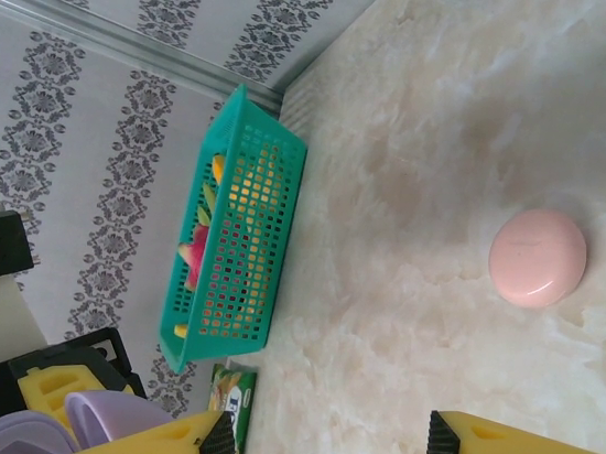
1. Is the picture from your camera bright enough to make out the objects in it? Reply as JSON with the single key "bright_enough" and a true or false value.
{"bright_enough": true}
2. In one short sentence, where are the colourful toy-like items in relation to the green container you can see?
They are inside the green container.
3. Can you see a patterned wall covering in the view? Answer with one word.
Yes
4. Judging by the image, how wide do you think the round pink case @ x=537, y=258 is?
46 mm.
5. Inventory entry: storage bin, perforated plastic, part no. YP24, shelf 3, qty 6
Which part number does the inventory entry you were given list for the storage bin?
Part no. YP24
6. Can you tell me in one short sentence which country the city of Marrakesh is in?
Marrakesh is in Morocco.
